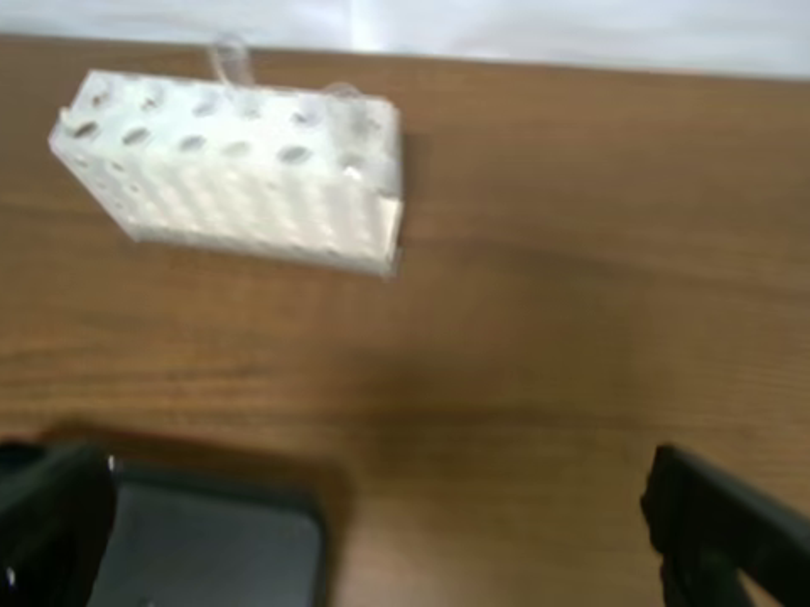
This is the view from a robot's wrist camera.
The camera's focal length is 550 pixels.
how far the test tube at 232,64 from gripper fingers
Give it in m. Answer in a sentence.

Measured from the fingertips, the test tube at 232,64 is 0.411 meters away.

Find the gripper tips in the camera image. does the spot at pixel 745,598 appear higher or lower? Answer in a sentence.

In the camera image, the spot at pixel 745,598 appears lower than the gripper tips.

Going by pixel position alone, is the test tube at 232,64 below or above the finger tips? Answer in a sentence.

In the shot, the test tube at 232,64 is above the finger tips.

